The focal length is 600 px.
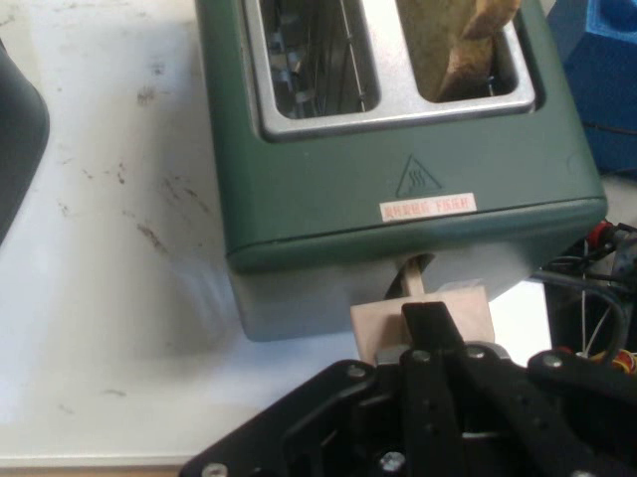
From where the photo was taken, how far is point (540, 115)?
0.654ft

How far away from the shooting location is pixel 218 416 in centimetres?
31.5

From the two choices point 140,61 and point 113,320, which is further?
point 140,61

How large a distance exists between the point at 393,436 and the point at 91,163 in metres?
0.282

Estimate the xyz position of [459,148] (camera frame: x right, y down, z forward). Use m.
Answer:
(0.045, -0.029, 0.193)

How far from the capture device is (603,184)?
1002 mm

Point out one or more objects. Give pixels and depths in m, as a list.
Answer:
- toaster (399, 149): 0.191 m
- lever (423, 319): 0.166 m

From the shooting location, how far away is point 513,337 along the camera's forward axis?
338mm

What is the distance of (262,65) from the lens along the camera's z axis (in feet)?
0.657

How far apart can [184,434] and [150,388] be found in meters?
0.030

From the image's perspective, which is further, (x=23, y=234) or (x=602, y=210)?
(x=23, y=234)

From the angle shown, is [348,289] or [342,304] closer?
[348,289]

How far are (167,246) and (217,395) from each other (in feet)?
0.290

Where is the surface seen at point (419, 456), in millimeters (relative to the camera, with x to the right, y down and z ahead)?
(16, 35, 98)

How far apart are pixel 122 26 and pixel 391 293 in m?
0.269

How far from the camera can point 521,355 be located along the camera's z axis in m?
0.334

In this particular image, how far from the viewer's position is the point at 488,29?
0.201 meters

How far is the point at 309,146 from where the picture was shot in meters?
0.190
